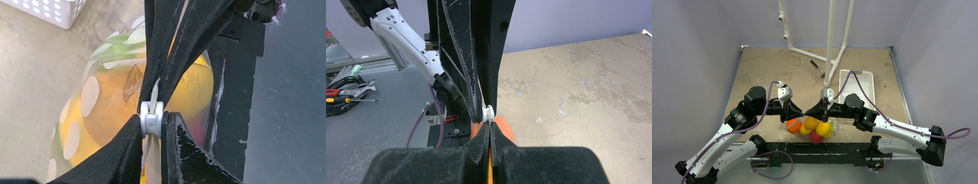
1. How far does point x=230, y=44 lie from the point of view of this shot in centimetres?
about 51.7 cm
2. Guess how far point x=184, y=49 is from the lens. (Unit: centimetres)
about 14.0 cm
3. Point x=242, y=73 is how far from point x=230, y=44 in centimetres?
about 5.0 cm
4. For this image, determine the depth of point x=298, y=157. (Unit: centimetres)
about 47.6 cm
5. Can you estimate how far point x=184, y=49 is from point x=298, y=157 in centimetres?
about 39.8 cm
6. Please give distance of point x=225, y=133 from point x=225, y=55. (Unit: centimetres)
about 12.1 cm
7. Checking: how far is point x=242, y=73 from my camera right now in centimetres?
about 50.4 cm
